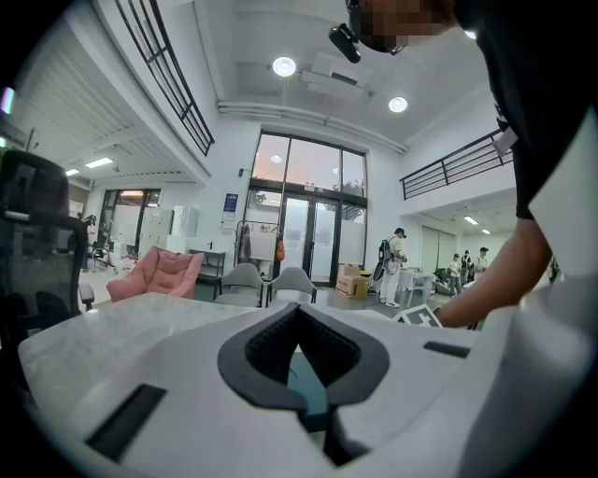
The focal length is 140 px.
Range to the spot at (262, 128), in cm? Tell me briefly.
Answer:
The spot at (262, 128) has a depth from the camera of 357.7 cm.
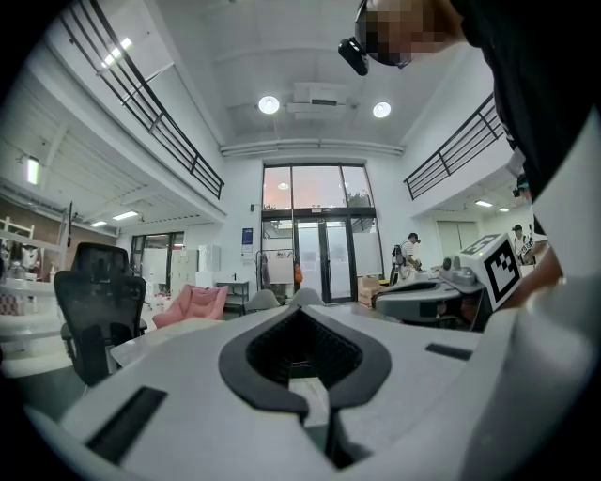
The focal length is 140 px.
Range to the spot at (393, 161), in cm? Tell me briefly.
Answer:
The spot at (393, 161) has a depth from the camera of 420.1 cm.
